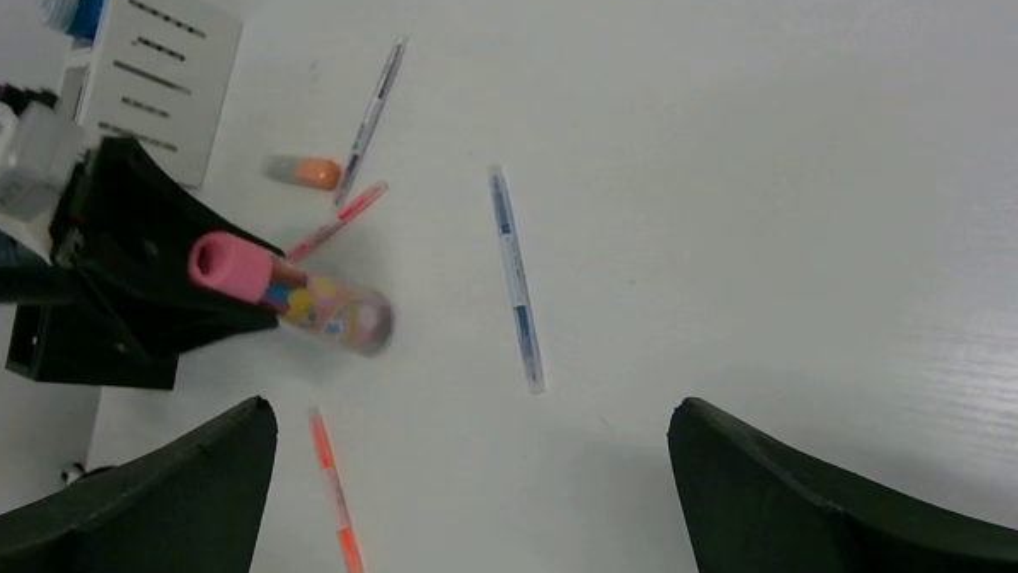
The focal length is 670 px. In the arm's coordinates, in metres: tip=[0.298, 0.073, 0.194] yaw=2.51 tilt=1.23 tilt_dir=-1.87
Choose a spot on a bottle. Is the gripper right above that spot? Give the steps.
Bottle: at (348, 314)
Where the gripper would land: (785, 443)
Offset right in the image ≈ -0.263 m
Offset up in the image ≈ 0.096 m
Image right, in the arm's axes = (cos(yaw), sin(yaw)) = (cos(2.51), sin(2.51)) = (-0.807, 0.590)
Image up, in the arm's axes = (-sin(yaw), cos(yaw)) = (-0.590, -0.807)
Move = offset right · image right + offset up · image up = -0.263 · (-0.807, 0.590) + 0.096 · (-0.590, -0.807) = (0.156, -0.233) m
Target = tip + move = (0.298, 0.073) + (0.156, -0.233) = (0.454, -0.160) m
Length of the move = √(0.156² + (-0.233)²) = 0.280 m
Lined up (within 0.02 m)? 0.280 ≥ 0.02, so no
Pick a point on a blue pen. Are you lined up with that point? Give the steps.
Blue pen: at (500, 198)
Where the gripper would land: (785, 443)
Offset right in the image ≈ -0.159 m
Offset up in the image ≈ 0.164 m
Image right, in the arm's axes = (cos(yaw), sin(yaw)) = (cos(2.51), sin(2.51)) = (-0.807, 0.590)
Image up, in the arm's axes = (-sin(yaw), cos(yaw)) = (-0.590, -0.807)
Move = offset right · image right + offset up · image up = -0.159 · (-0.807, 0.590) + 0.164 · (-0.590, -0.807) = (0.032, -0.226) m
Target = tip + move = (0.298, 0.073) + (0.032, -0.226) = (0.330, -0.153) m
Length of the move = √(0.032² + (-0.226)²) = 0.228 m
Lined up (within 0.02 m)? 0.228 ≥ 0.02, so no
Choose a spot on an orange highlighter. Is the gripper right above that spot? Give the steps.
Orange highlighter: at (348, 544)
Where the gripper would land: (785, 443)
Offset right in the image ≈ -0.309 m
Offset up in the image ≈ -0.059 m
Image right, in the arm's axes = (cos(yaw), sin(yaw)) = (cos(2.51), sin(2.51)) = (-0.807, 0.590)
Image up, in the arm's axes = (-sin(yaw), cos(yaw)) = (-0.590, -0.807)
Move = offset right · image right + offset up · image up = -0.309 · (-0.807, 0.590) + (-0.059) · (-0.590, -0.807) = (0.284, -0.135) m
Target = tip + move = (0.298, 0.073) + (0.284, -0.135) = (0.582, -0.062) m
Length of the move = √(0.284² + (-0.135)²) = 0.314 m
Lined up (within 0.02 m)? 0.314 ≥ 0.02, so no
